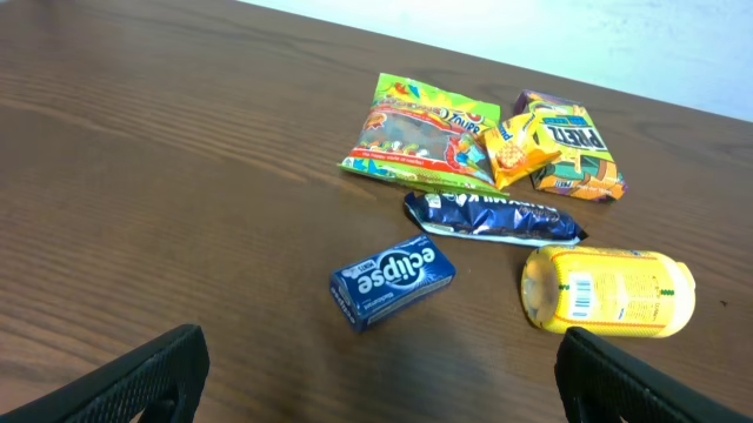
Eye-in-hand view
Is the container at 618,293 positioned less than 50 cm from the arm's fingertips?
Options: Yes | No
Yes
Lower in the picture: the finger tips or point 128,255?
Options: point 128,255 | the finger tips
the finger tips
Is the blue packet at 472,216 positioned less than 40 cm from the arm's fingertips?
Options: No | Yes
Yes
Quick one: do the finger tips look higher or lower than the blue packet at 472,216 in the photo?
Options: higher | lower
lower
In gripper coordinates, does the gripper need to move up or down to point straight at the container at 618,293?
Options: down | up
down
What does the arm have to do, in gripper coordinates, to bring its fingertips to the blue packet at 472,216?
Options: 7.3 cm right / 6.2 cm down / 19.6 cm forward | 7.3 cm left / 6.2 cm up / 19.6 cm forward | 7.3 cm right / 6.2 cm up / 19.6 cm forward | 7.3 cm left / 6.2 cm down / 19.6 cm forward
7.3 cm right / 6.2 cm down / 19.6 cm forward
